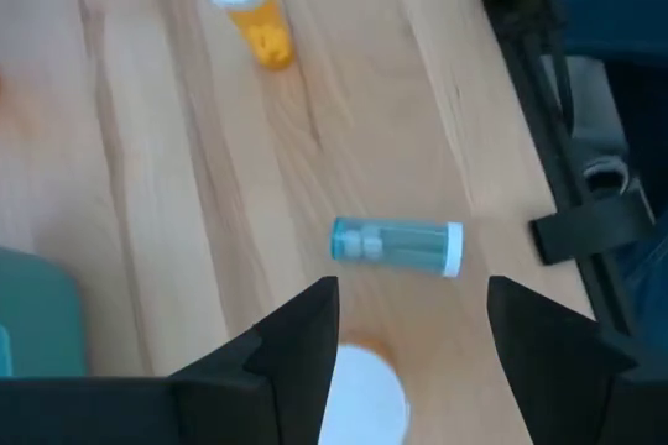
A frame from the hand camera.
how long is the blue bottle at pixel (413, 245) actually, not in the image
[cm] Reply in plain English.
In the real world, the longest dimension of the blue bottle at pixel (413, 245) is about 6.2 centimetres.
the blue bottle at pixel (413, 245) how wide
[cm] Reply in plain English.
To fit around the blue bottle at pixel (413, 245), the fingers should spread 2.3 centimetres.
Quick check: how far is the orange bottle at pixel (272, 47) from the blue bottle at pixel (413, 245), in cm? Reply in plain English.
The straight-line distance between the orange bottle at pixel (272, 47) and the blue bottle at pixel (413, 245) is 12.9 centimetres.
